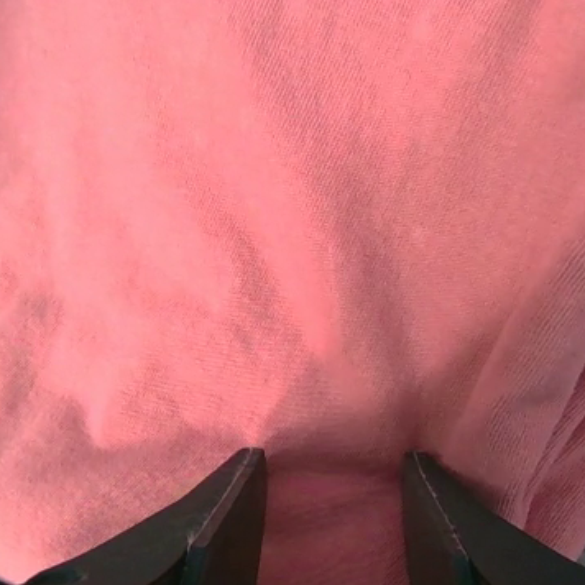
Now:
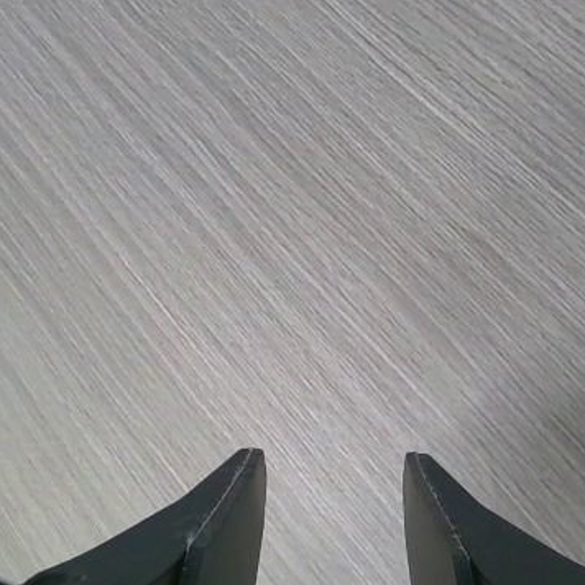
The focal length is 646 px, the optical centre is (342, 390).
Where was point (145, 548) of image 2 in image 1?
on the gripper
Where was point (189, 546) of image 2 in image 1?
on the gripper
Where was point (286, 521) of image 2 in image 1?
out of view
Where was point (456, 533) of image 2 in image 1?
on the gripper
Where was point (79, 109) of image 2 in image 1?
out of view
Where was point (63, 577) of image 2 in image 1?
on the gripper
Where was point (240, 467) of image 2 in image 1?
on the gripper
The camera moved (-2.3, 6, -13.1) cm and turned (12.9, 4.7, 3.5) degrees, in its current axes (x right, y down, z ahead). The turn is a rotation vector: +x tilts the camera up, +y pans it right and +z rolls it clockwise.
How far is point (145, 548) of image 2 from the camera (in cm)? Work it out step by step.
In image 1: it moves with the camera, so can't triangulate
Depth ≈ 8.8 cm
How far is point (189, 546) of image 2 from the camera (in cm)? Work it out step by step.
In image 1: it moves with the camera, so can't triangulate
Depth ≈ 8.8 cm
